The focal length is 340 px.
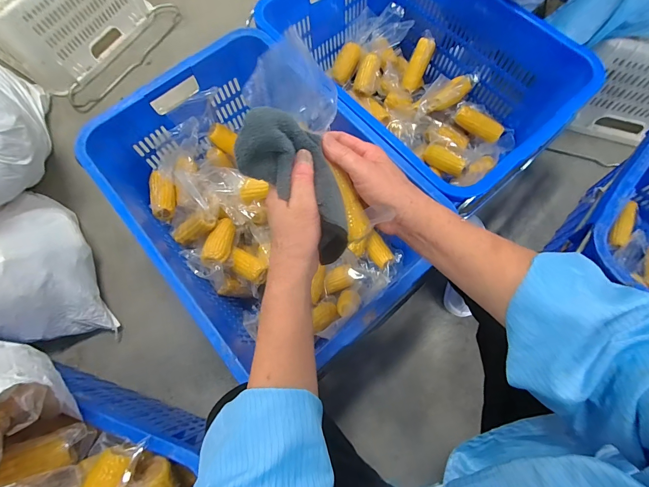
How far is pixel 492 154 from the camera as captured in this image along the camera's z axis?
84.6 centimetres

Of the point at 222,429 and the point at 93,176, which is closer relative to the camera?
the point at 222,429

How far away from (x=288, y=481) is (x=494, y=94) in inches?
35.59

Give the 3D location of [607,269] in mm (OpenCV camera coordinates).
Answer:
(425, 39, 504)

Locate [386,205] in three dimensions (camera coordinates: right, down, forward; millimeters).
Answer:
(61, -38, 331)

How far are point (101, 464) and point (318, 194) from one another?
1.418 feet

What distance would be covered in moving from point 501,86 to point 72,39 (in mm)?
1150

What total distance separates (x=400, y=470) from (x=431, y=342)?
0.871 feet

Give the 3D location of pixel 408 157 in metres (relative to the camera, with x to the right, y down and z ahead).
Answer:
(0.144, -0.148, 0.578)

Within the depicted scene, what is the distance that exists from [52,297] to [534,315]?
0.85m

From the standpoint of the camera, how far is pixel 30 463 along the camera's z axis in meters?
0.41

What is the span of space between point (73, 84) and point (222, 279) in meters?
0.81

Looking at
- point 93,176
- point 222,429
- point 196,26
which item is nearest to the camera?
point 222,429

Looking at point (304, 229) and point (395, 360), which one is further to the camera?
point (395, 360)

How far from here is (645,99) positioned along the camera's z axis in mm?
811

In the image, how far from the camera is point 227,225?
0.69m

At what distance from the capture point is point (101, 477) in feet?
1.35

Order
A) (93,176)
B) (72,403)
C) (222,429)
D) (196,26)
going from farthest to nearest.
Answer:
(196,26)
(93,176)
(72,403)
(222,429)

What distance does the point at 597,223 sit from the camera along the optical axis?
0.53 metres

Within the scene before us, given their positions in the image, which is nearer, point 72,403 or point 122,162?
point 72,403

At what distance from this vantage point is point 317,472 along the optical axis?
28.3 centimetres

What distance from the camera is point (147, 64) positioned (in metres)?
1.02

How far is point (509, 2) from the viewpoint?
2.229ft
